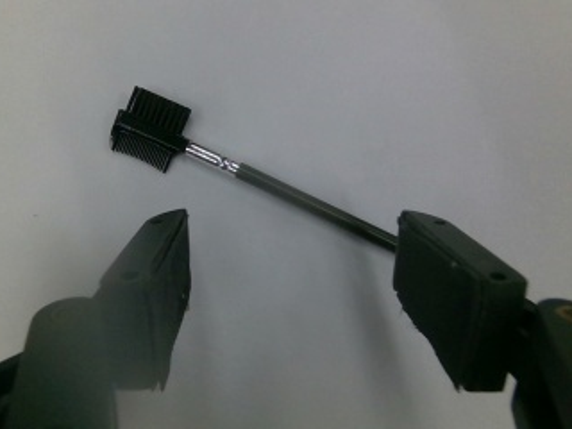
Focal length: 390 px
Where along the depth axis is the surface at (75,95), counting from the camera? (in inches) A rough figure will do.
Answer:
~6 inches
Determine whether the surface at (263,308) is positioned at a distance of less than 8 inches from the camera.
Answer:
yes
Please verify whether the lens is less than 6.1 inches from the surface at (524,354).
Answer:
yes
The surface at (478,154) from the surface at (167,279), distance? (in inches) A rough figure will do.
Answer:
~5 inches
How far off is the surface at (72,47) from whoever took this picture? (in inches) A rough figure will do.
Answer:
~6 inches
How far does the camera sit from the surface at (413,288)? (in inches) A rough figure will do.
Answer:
~4 inches
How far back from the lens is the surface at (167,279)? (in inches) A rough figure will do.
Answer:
~3 inches
